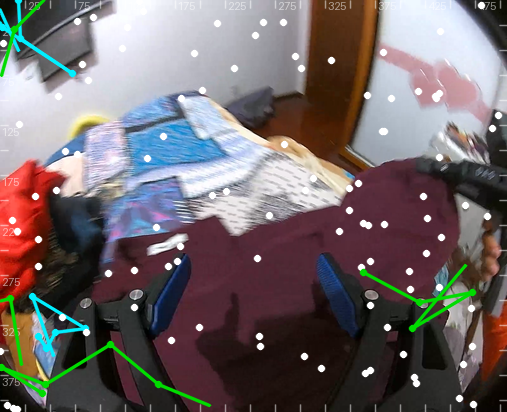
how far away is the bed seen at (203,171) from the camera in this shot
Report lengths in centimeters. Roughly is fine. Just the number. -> 42
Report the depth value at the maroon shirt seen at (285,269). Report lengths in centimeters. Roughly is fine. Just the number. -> 21
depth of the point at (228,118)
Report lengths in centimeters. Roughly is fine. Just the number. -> 63
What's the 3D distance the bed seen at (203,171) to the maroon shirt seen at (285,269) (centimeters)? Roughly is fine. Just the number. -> 29
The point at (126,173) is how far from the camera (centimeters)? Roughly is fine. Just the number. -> 42
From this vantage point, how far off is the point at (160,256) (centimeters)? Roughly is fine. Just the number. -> 26
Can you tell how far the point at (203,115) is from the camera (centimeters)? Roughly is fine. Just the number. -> 61
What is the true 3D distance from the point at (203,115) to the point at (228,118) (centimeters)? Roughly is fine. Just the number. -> 9
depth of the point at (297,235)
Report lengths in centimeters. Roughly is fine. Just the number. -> 23
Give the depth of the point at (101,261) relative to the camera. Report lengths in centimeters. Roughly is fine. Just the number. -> 25
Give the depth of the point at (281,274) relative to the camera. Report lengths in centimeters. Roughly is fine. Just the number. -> 21
